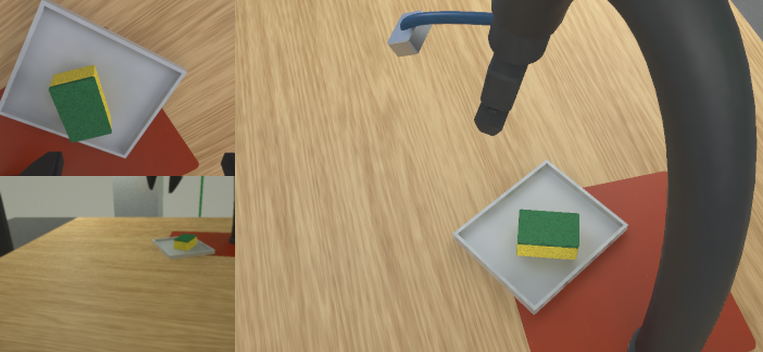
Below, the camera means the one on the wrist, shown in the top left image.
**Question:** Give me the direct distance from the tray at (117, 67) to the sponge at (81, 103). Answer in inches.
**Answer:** Around 2.7 inches, point to point.

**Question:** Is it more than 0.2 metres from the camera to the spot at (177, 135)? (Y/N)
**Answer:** Y

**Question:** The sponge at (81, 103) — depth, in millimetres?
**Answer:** That's 321 millimetres.

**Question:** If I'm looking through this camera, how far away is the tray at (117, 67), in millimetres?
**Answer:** 343 millimetres or so.

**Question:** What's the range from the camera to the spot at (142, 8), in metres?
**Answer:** 0.311 metres, roughly.

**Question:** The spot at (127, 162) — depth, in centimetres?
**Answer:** Close to 43.3 centimetres.

